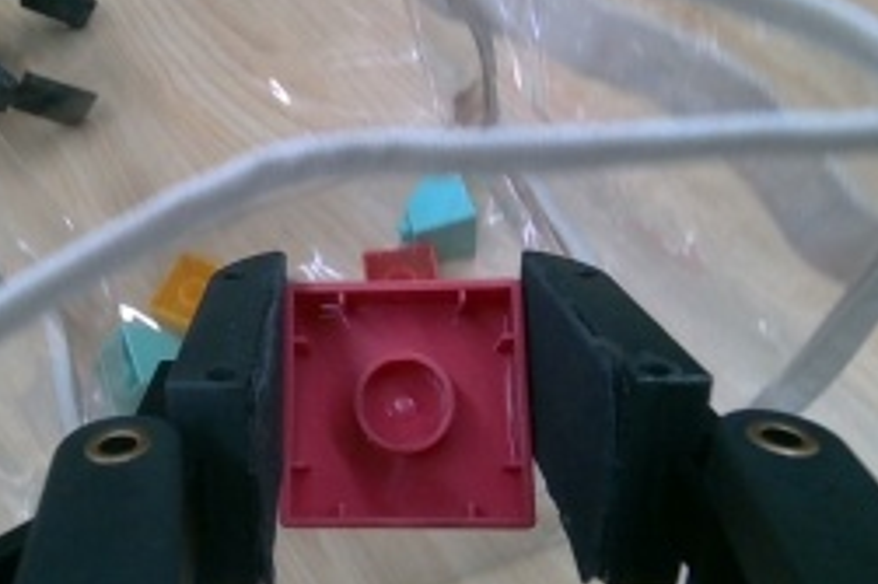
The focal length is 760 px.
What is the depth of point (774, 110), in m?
0.185
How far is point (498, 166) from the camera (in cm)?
14.3
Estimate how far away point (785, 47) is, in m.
0.402
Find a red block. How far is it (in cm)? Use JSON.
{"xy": [407, 403], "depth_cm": 9.6}
